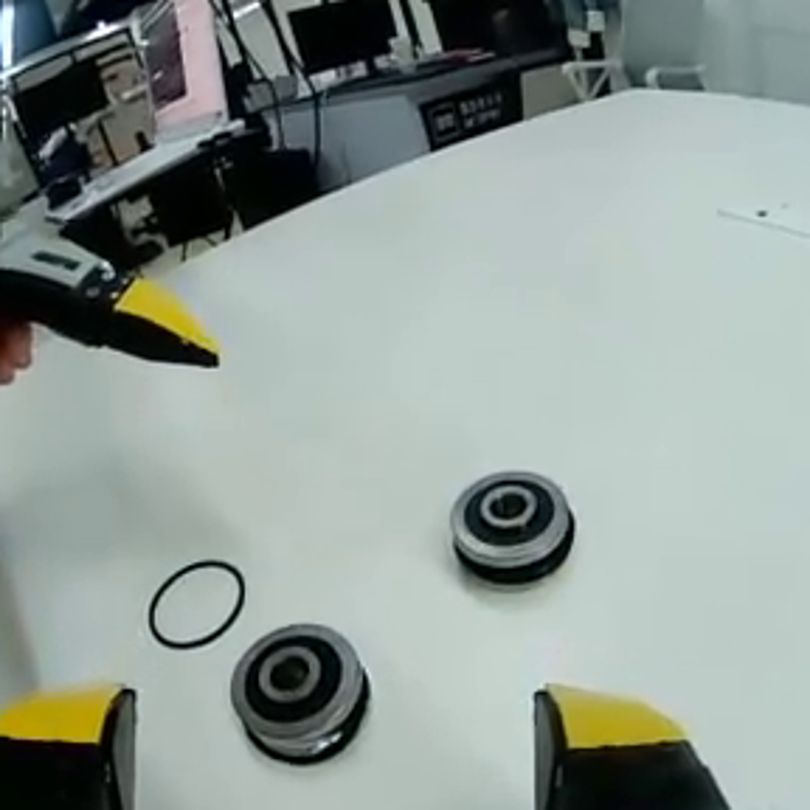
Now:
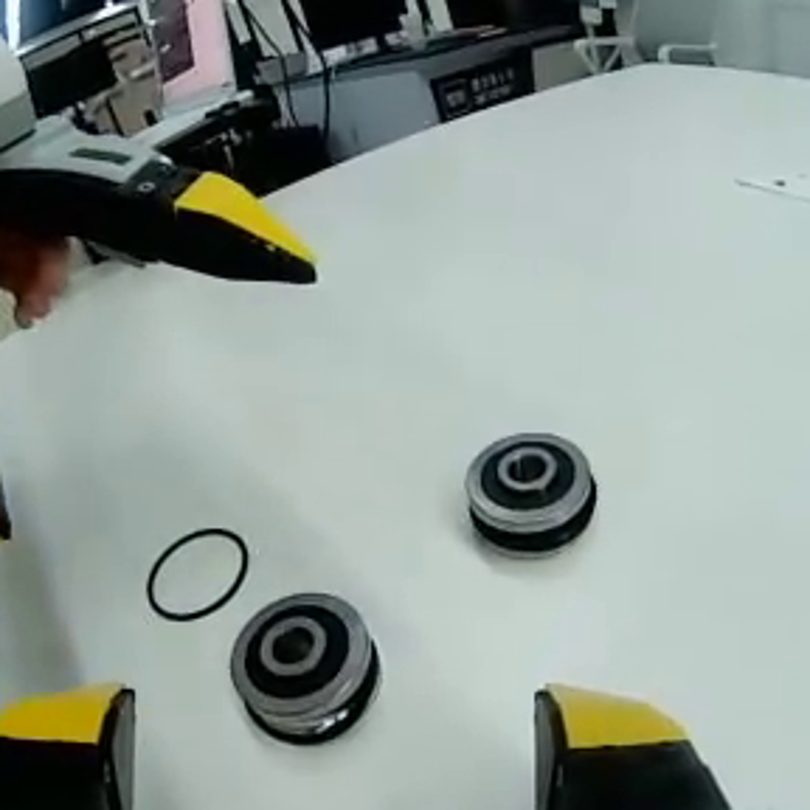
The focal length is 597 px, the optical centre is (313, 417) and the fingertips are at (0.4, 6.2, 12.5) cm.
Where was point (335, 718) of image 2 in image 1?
[329, 740]
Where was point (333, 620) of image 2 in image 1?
[327, 649]
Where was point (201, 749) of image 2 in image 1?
[202, 769]
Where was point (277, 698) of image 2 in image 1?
[274, 722]
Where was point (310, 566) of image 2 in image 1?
[303, 599]
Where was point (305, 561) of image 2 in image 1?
[297, 594]
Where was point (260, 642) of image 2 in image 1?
[258, 670]
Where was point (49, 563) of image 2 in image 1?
[50, 591]
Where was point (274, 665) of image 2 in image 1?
[271, 691]
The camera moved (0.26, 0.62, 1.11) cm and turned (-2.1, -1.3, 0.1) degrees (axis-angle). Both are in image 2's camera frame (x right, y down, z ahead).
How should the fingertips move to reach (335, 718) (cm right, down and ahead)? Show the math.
In image 1: (329, 740)
Lens distortion: too large to triangulate
Depth ≈ 14.6 cm
Right of the camera ≈ 0.6 cm
Down from the camera ≈ 8.1 cm
From the fingertips = (right, down, depth) - fingertips = (0.6, 8.1, 14.6) - (0.4, 6.2, 12.5) = (0.2, 1.9, 2.1) cm
Is that point where the fingertips would close? no
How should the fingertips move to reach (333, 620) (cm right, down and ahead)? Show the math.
In image 1: (327, 649)
Lens distortion: small
With the camera's turn undone = (327, 649) rotated by (2.1, 1.3, -0.1) degrees = (341, 624)
Disparity in x = 341 - 333 = 8 px, too small to triangulate
Depth ≈ 16.2 cm
Right of the camera ≈ 0.5 cm
Down from the camera ≈ 5.7 cm
From the fingertips = (right, down, depth) - fingertips = (0.5, 5.7, 16.2) - (0.4, 6.2, 12.5) = (0.1, -0.5, 3.7) cm
Is that point where the fingertips would close? no
